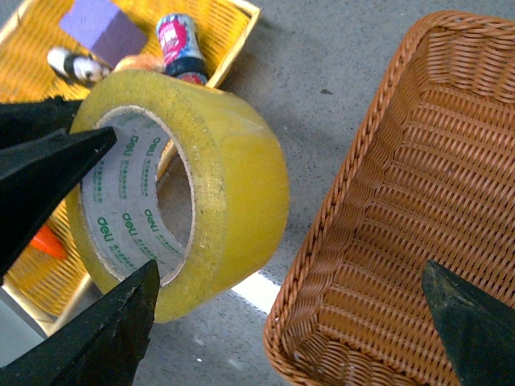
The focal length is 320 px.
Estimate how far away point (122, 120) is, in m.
0.146
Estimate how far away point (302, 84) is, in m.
0.362
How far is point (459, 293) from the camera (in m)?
0.083
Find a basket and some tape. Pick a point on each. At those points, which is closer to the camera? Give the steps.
Basket: at (422, 189), depth ≈ 30.7 cm
Tape: at (229, 152), depth ≈ 12.0 cm
Comparison: 12.0 < 30.7
Answer: tape
